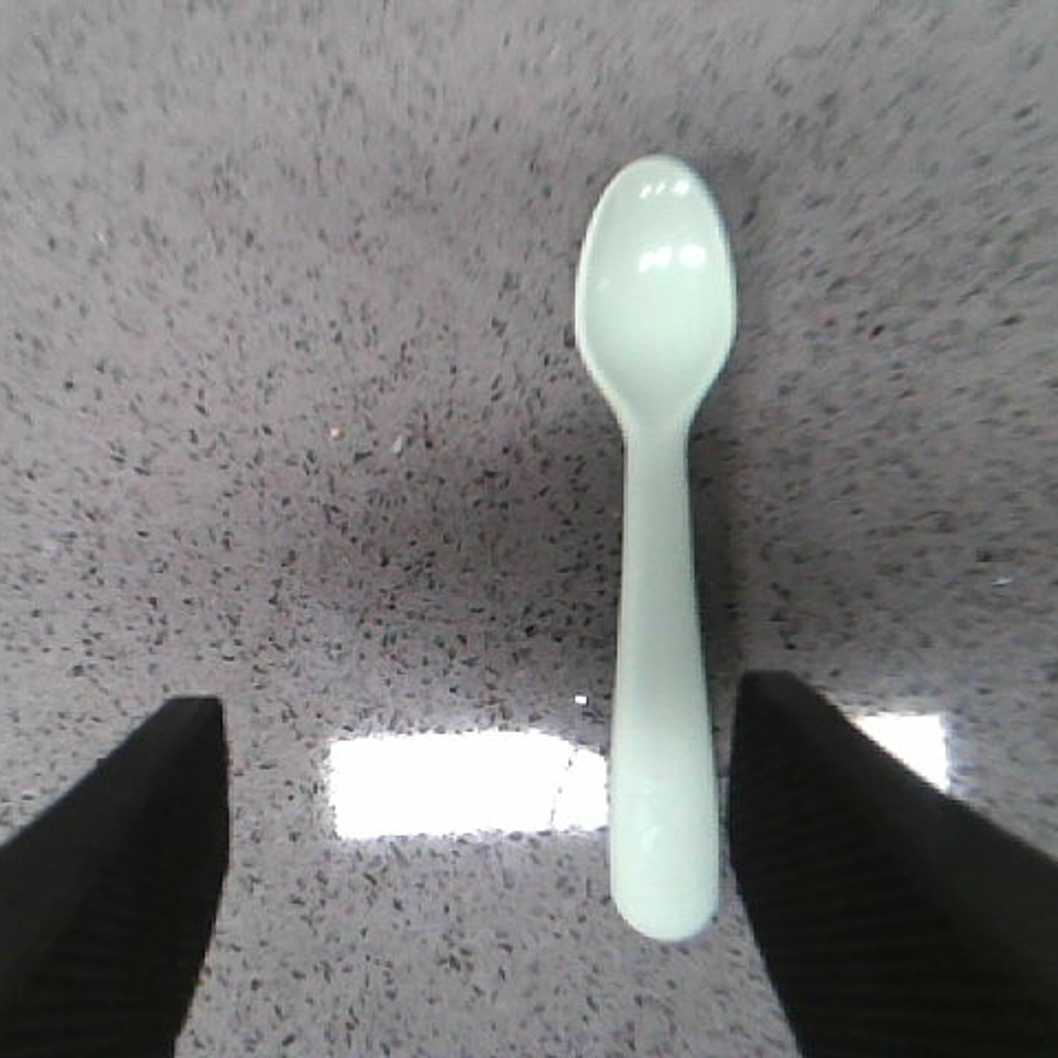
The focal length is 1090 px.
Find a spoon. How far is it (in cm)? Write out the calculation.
Pixel: (657, 298)
Edges: (655, 157), (655, 937)
Span in the image = 937 - 157 = 780 px
True span ≈ 16.2 cm
Depth = focal length · true span / span in the image = 1090 · 16.2 / 780 = 22.6 cm
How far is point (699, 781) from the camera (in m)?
0.225
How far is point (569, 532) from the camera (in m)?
0.237
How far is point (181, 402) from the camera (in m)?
0.254
